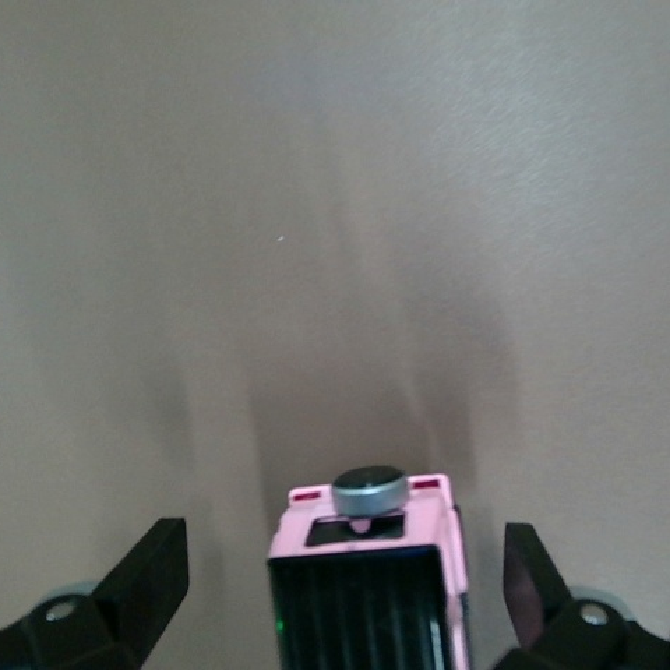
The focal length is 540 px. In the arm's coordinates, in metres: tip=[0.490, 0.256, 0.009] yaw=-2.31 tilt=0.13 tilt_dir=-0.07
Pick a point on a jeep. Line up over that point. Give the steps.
Jeep: at (370, 588)
Going straight down, the gripper lands at: (350, 533)
Error right in the picture ≈ 0.010 m
Error up in the picture ≈ 0.002 m
Picture right, in the arm's axes = (cos(yaw), sin(yaw)) = (cos(-2.31), sin(-2.31)) = (-0.674, -0.739)
Picture up, in the arm's axes = (-sin(yaw), cos(yaw)) = (0.739, -0.674)
Move = error right * picture right + error up * picture up = 0.010 * (-0.674, -0.739) + 0.002 * (0.739, -0.674) = (-0.005, -0.009) m
Goal = tip + move = (0.490, 0.256) + (-0.005, -0.009) = (0.485, 0.247) m
Length of the move = sqrt((-0.005)^2 + (-0.009)^2) = 0.010 m
Lined up before moving (within 0.02 m)? 0.010 < 0.02, so yes
